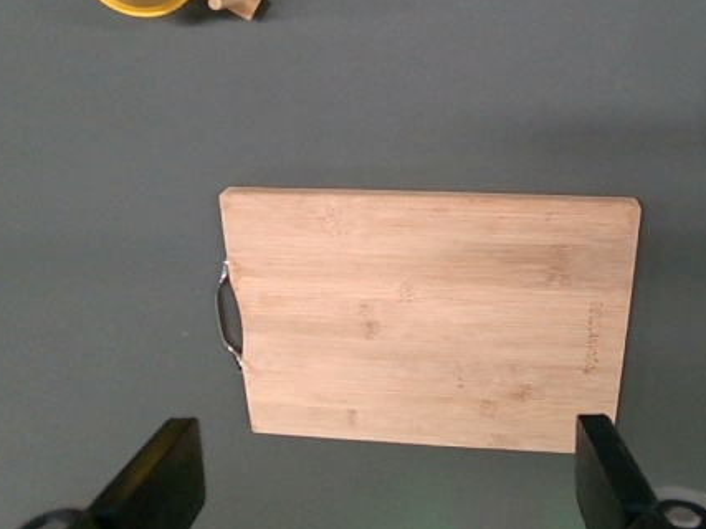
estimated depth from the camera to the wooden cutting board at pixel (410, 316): 53.6 cm
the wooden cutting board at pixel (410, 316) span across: 32.5 cm
